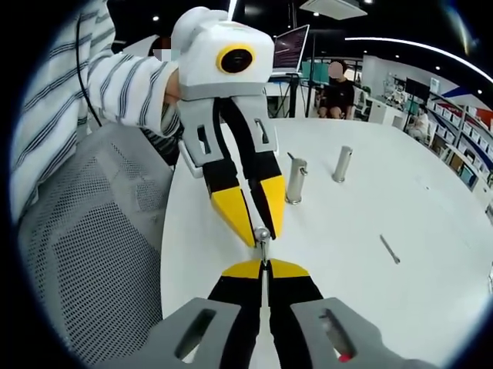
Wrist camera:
Q1. the spot at pixel 159,89 further than 0.07 meters from cam
A1. Yes.

Q2. The spare cotter pin located at 391,249 is how far from the camera in m?
A2. 0.156

Q3. dist the spare cotter pin located at 391,249 to the spot at pixel 373,86 in m?
A3. 6.101

Q4. Along the viewing direction, how far away is the spot at pixel 303,129 in m?
A4. 0.469

Q5. Check the photo: how much farther is the spot at pixel 144,278 than the spot at pixel 217,104 in m?
A5. 0.020

Q6. camera to the spot at pixel 373,86 distance pls
Measure in m.
A6. 3.574

Q7. Need depth of the spot at pixel 292,141 from the camera. Measure in m.
A7. 0.394

Q8. depth from camera for the spot at pixel 362,73
Measure in m.
A8. 3.681

